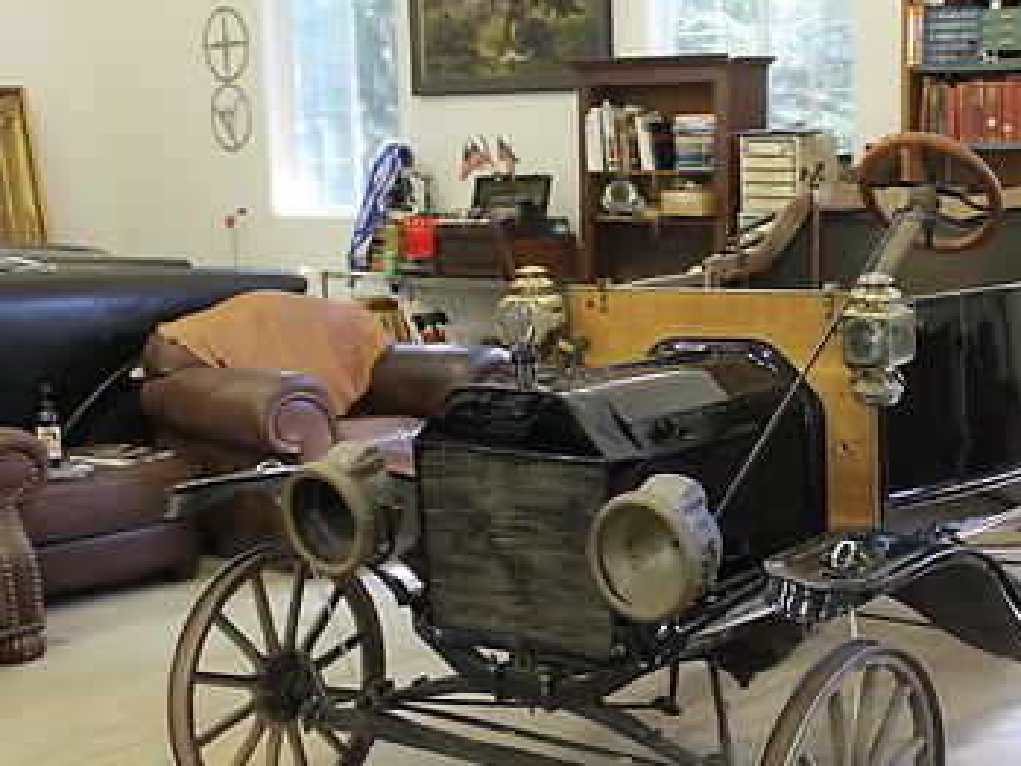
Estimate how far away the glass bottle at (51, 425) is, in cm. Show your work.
Edges: (47, 383), (53, 466)
Actual size ≈ 29.8 cm
Size in the image = √((53 - 47)² + (466 - 383)²) = 83 px
Focal length ≈ 1680 px
Depth = focal length × actual size / size in the image = 1680 × 29.8 / 83 = 603.2 cm
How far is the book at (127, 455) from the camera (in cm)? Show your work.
Edges: (68, 458), (173, 453)
Actual size ≈ 38.0 cm
Size in the image = √((173 - 68)² + (458 - 453)²) = 105 px
Depth = focal length × actual size / size in the image = 1680 × 38.0 / 105 = 608.0 cm
